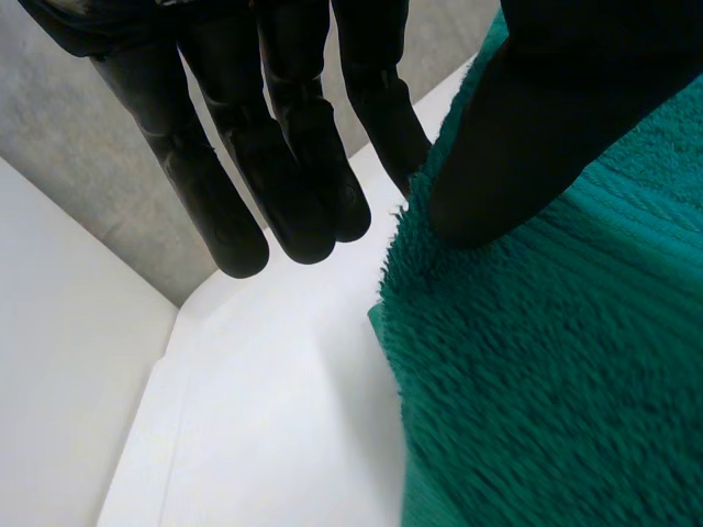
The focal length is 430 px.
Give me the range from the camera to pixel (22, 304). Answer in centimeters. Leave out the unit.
38.7
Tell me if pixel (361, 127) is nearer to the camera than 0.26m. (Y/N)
N.
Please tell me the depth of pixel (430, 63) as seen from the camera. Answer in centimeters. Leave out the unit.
59.9
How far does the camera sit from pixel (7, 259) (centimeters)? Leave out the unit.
41.1
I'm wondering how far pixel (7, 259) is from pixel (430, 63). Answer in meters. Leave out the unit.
0.553
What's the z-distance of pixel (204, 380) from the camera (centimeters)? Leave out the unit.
35.8
